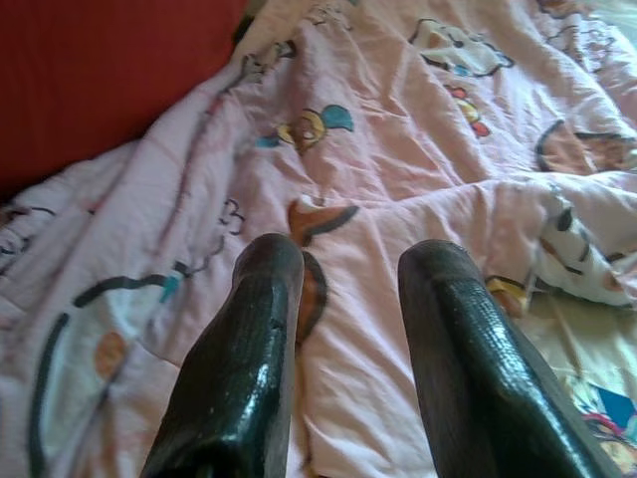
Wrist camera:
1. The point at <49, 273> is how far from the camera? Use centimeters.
Around 32.5 cm.
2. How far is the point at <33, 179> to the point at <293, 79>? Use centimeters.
Best guess: 36.6 cm.
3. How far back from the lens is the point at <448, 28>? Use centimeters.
Roughly 77.7 cm from the viewpoint.
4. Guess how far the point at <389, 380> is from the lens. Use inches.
Approximately 12.2 in.
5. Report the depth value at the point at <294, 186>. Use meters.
Somewhere near 0.474 m.
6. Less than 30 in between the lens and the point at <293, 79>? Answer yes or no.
yes
